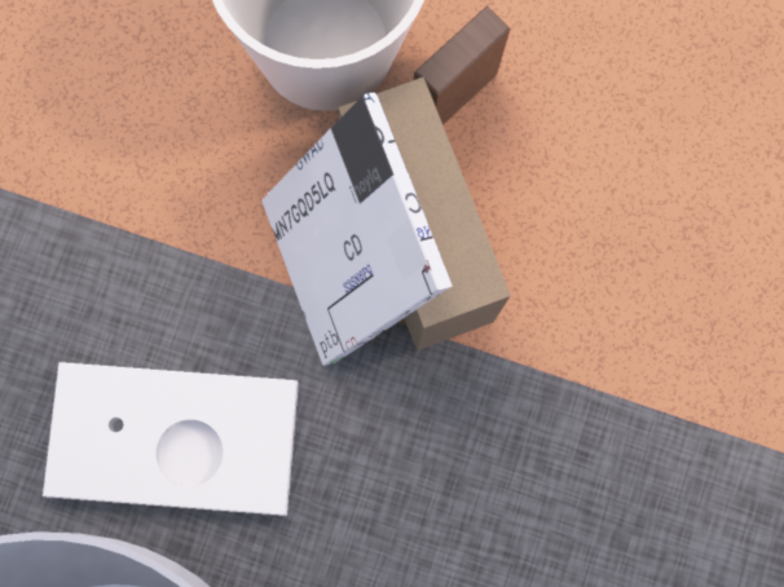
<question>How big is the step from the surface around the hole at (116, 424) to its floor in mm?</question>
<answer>9</answer>
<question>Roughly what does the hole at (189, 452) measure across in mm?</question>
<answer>26</answer>
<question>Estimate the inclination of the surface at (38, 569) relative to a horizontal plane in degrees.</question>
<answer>77</answer>
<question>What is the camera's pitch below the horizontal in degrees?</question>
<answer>79</answer>
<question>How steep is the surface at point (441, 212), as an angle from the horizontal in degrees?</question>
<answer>0</answer>
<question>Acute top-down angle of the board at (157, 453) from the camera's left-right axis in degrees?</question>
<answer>4</answer>
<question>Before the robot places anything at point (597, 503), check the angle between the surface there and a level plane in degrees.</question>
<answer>0</answer>
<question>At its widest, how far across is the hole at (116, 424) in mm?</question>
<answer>6</answer>
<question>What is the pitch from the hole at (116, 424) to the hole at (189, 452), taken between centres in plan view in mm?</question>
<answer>31</answer>
